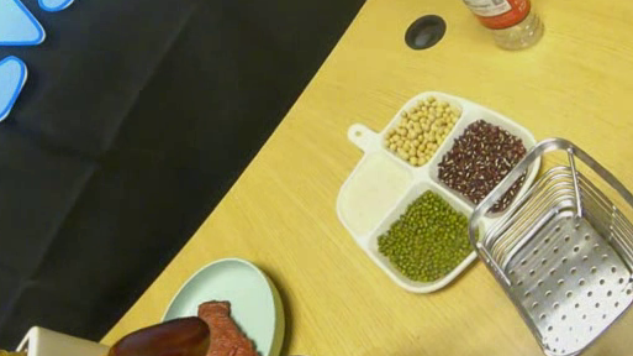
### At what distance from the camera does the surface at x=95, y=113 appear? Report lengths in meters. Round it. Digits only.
0.52

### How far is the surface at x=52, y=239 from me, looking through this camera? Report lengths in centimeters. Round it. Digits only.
55

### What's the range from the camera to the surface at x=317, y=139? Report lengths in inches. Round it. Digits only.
20

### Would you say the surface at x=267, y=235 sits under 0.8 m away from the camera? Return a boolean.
True

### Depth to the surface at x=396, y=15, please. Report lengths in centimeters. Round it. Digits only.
49

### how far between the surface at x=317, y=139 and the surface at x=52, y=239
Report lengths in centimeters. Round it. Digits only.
47

